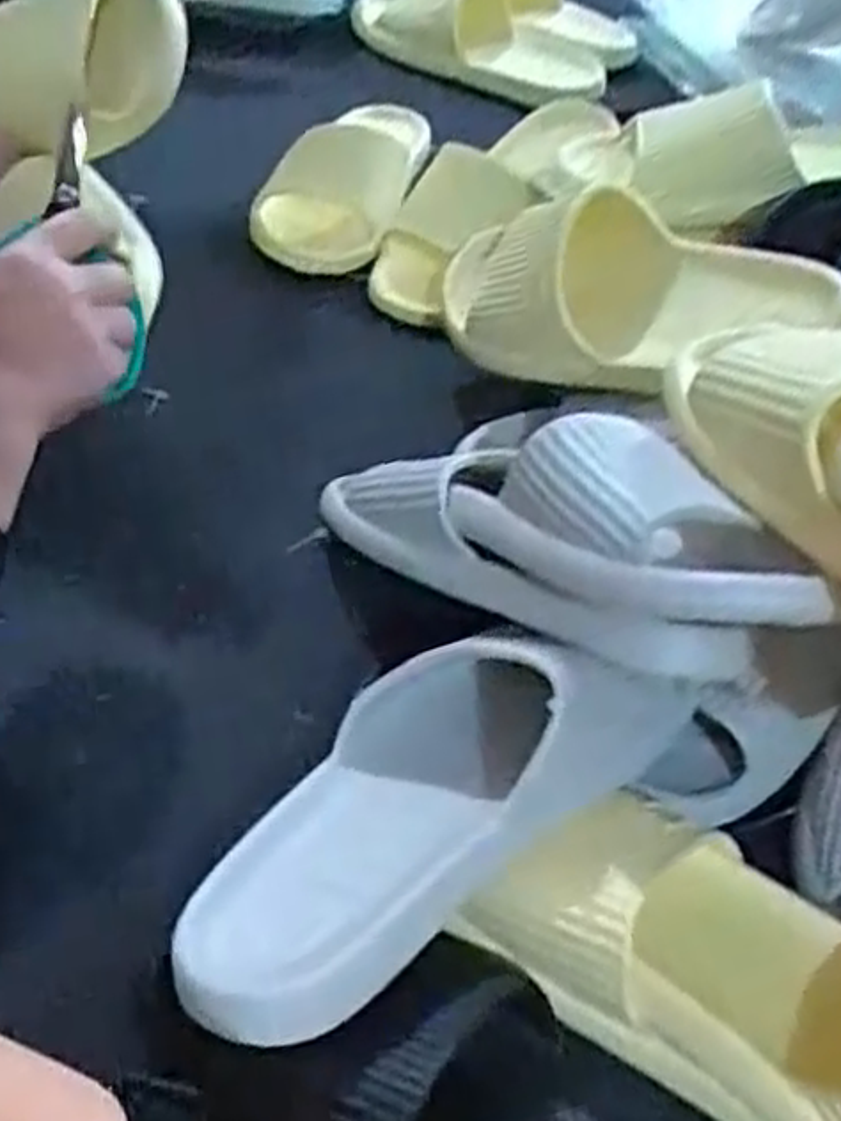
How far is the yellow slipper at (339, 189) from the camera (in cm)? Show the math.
Opposite edges: (384, 104), (295, 272)
Actual span across the view ≈ 15.2 cm
Apparent span = sqrt((384 - 295)^2 + (272 - 104)^2) = 190 px
Focal length ≈ 1200 px
Depth = focal length * actual span / apparent span = 1200 * 15.2 / 190 = 96.0 cm
